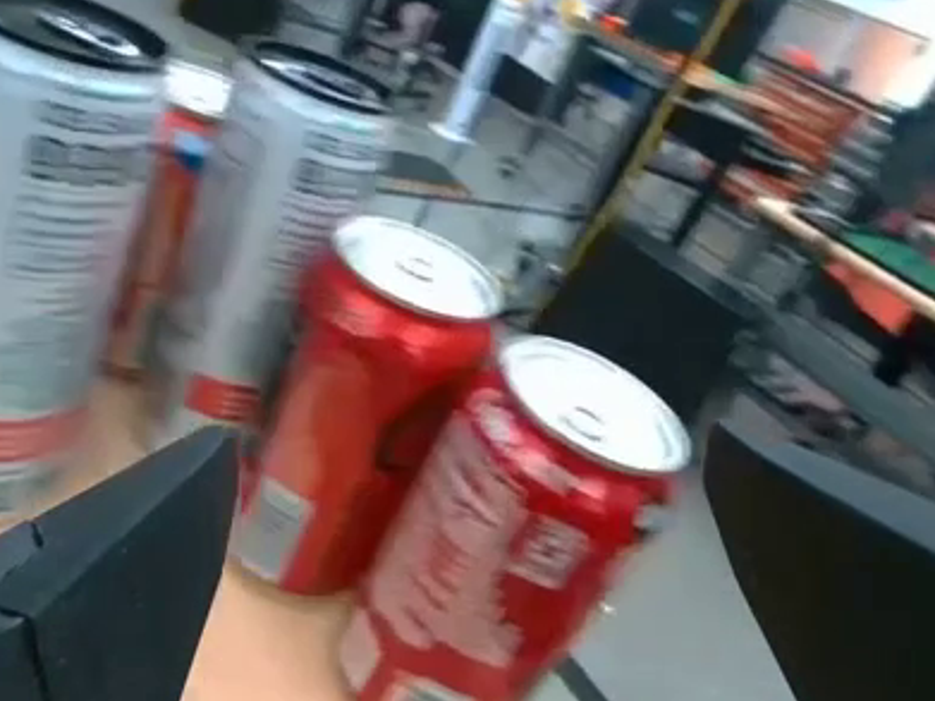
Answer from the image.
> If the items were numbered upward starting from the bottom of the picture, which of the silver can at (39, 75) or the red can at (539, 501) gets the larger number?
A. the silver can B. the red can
A.
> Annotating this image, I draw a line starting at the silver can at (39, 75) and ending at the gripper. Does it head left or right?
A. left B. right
B.
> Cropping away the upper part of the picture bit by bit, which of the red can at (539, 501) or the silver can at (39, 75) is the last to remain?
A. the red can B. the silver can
A.
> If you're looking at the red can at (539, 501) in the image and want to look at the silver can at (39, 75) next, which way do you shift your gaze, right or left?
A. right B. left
B.
